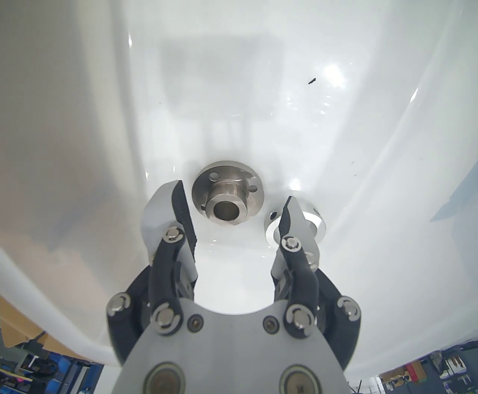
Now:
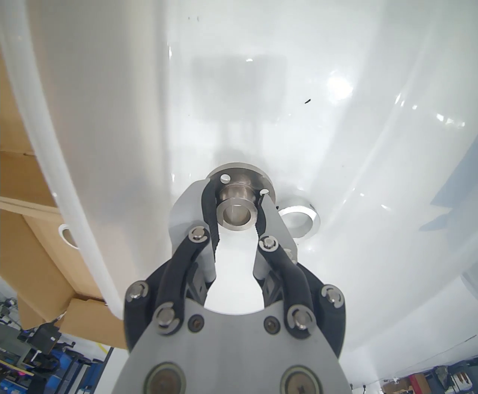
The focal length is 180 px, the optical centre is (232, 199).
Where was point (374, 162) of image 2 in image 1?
[387, 160]
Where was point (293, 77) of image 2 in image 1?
[291, 55]
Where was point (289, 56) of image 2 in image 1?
[285, 27]
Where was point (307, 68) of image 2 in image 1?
[308, 43]
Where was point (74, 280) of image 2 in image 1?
hidden
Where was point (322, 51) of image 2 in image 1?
[327, 21]
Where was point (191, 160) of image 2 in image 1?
[169, 163]
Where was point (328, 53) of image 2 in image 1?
[335, 24]
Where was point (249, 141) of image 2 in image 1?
[238, 138]
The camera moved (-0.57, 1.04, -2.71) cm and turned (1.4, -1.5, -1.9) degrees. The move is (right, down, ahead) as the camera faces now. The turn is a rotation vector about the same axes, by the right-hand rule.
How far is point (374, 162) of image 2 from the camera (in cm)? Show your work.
In image 1: (387, 160)
Lens distortion: too large to triangulate
Estimated depth ≈ 15.0 cm
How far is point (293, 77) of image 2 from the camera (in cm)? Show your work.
In image 1: (291, 55)
Lens distortion: too large to triangulate
Estimated depth ≈ 12.1 cm
